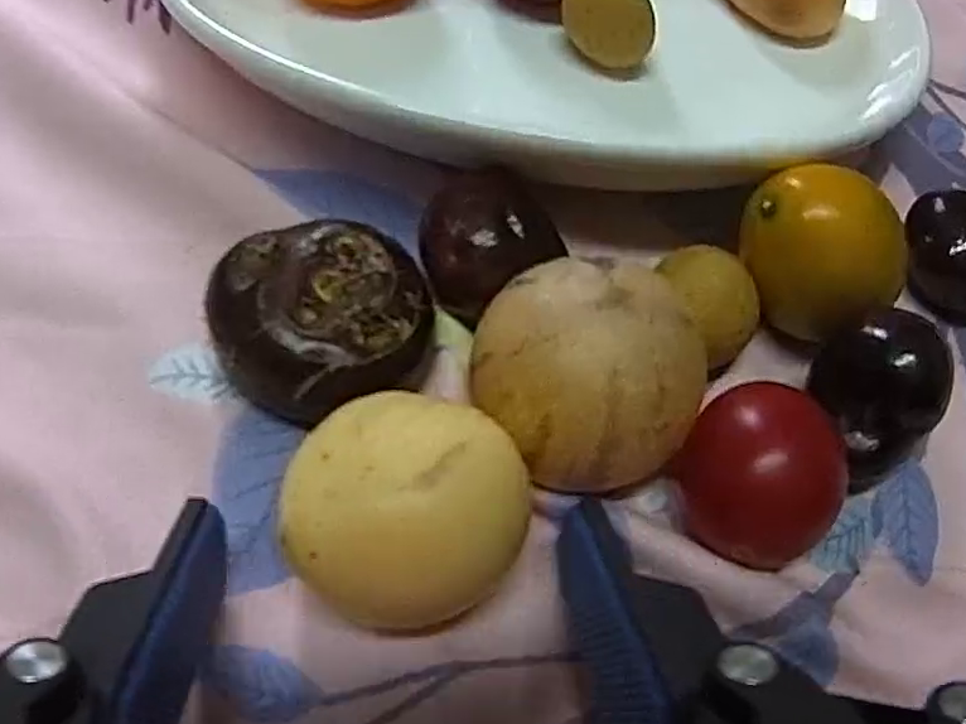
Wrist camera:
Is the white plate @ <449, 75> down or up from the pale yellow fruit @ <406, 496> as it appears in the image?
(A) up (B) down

(A)

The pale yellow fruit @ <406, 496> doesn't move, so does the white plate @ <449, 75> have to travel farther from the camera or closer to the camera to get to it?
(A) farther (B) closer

(B)

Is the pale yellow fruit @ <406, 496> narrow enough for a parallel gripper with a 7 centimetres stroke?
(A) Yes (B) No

(A)

